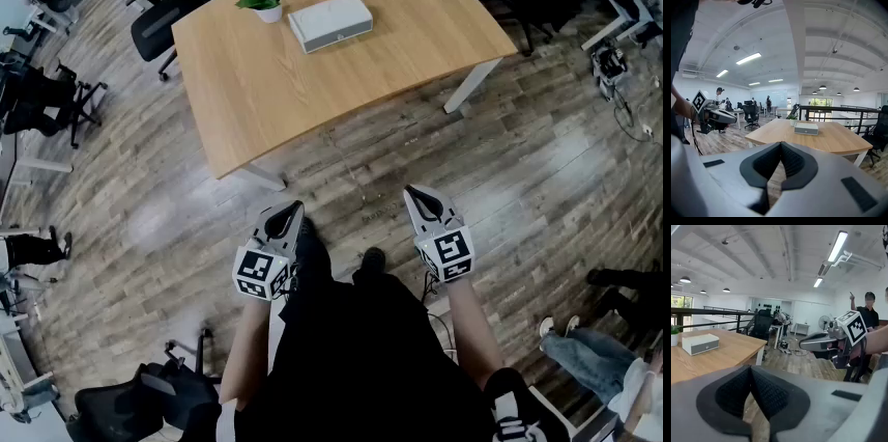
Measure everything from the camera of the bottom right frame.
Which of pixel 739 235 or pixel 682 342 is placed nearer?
pixel 682 342

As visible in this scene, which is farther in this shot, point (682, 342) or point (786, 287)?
point (786, 287)

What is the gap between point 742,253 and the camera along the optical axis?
293.2 cm

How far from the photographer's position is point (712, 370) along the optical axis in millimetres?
380

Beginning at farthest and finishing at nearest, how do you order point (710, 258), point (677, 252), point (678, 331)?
point (710, 258) → point (677, 252) → point (678, 331)

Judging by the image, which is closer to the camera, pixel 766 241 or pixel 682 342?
pixel 682 342

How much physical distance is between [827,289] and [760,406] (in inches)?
266.01

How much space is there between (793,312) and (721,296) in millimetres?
4935

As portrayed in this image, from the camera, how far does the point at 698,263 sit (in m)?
2.622

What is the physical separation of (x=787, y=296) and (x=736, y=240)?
13.742 feet

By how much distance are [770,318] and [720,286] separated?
17.652ft

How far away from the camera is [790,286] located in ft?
18.029

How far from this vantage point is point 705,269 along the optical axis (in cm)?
334.0

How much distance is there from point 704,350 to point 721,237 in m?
3.979

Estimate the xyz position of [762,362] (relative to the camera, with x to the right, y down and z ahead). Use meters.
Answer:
(-0.369, 0.687, 2.136)

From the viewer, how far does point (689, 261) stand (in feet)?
7.109

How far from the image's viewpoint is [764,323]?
2.322m

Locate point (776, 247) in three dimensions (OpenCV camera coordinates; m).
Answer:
(0.129, -3.166, 2.671)

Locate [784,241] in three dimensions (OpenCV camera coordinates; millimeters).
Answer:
(383, -2774, 2126)

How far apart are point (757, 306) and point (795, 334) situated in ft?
9.820

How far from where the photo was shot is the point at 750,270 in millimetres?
4475

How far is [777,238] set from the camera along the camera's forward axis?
2178 mm

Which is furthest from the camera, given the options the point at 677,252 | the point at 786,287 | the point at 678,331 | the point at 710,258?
the point at 786,287
